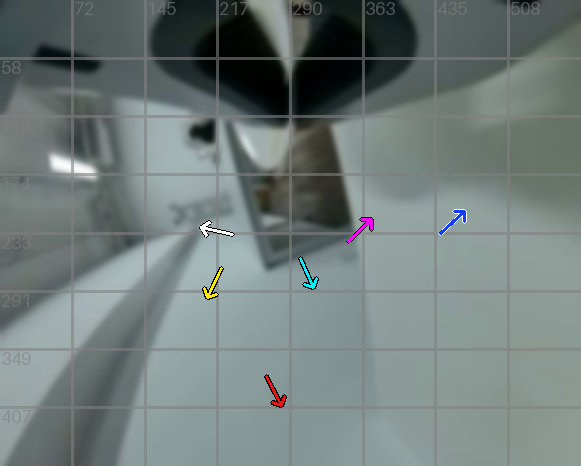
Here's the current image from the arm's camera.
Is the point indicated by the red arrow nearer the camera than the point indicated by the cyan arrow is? yes
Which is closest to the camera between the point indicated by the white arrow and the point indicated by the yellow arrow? the point indicated by the yellow arrow
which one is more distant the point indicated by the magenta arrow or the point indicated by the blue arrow the point indicated by the magenta arrow
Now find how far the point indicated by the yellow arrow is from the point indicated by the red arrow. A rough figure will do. approximately 0.76 meters
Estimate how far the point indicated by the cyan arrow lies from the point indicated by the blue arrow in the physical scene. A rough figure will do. approximately 0.78 meters
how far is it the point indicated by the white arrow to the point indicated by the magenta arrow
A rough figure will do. approximately 4.34 meters
